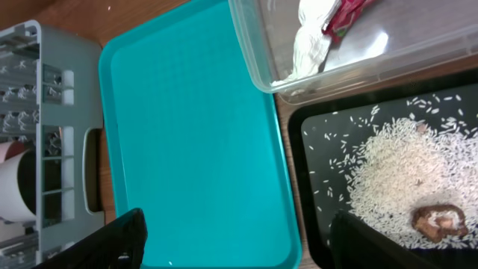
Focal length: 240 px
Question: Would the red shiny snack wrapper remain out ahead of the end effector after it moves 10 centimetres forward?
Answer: Yep.

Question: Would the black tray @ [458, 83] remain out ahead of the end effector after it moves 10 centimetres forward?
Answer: Yep.

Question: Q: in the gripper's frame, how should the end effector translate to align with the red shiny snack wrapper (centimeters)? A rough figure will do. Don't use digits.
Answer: Right: twelve centimetres and up: eight centimetres.

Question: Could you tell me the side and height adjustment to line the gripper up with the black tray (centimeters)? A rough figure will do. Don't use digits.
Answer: Right: twenty-three centimetres and up: one centimetre.

